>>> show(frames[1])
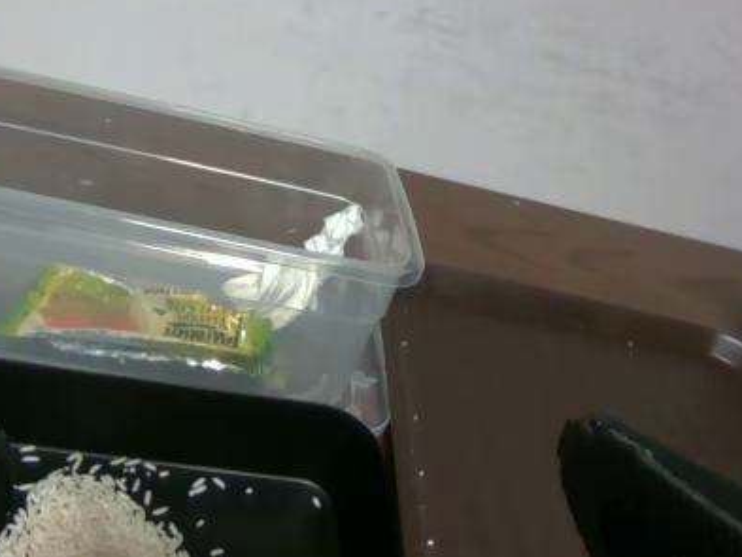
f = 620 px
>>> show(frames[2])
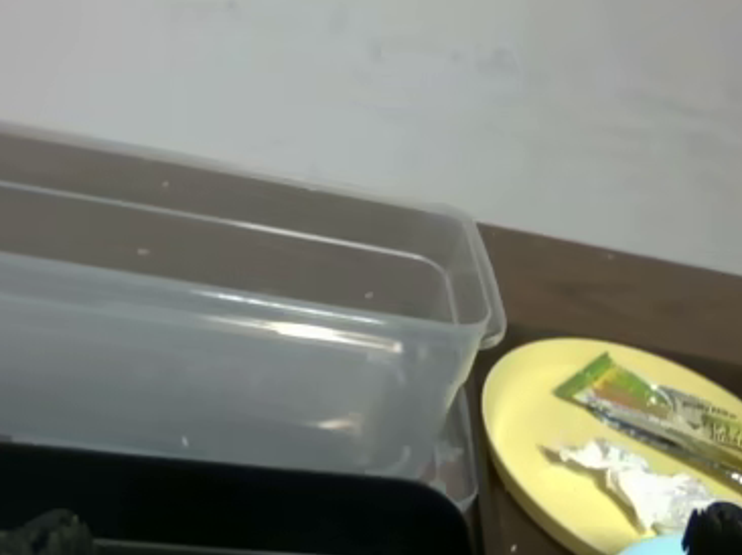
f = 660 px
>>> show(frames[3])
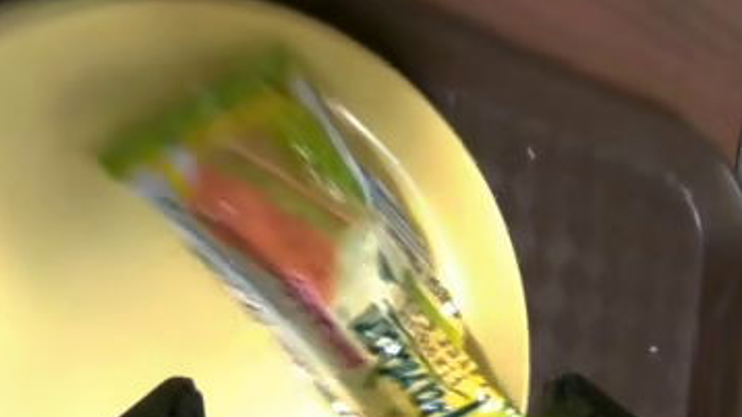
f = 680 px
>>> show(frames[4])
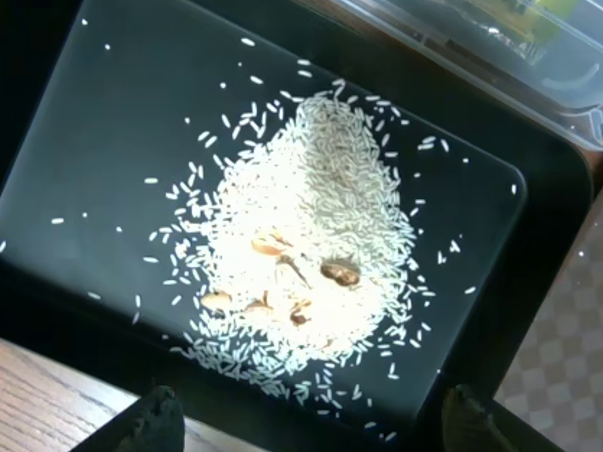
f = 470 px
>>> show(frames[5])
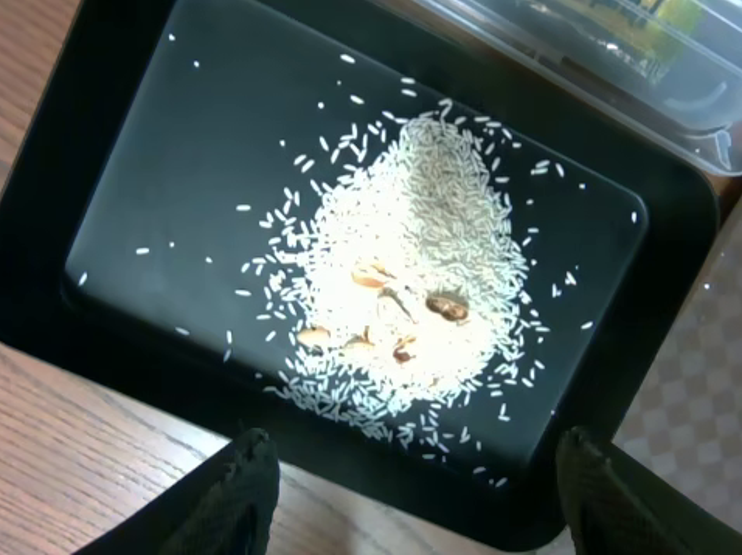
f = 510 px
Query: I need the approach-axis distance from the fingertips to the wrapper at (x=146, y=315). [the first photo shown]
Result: 175 millimeters
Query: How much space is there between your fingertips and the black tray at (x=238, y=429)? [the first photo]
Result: 188 millimeters
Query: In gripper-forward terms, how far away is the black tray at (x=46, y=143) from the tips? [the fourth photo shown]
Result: 162 millimeters
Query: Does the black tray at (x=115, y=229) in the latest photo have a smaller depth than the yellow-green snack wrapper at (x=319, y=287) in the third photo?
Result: No
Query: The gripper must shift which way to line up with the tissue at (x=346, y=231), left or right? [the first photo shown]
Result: Right
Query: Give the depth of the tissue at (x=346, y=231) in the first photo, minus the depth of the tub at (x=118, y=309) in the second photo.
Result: 117 millimeters
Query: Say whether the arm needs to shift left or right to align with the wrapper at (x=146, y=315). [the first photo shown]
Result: Left
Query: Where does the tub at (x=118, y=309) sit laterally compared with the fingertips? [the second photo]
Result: Left: 103 millimeters
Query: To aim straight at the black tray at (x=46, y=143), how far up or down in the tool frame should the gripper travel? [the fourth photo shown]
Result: Up: 15 millimeters
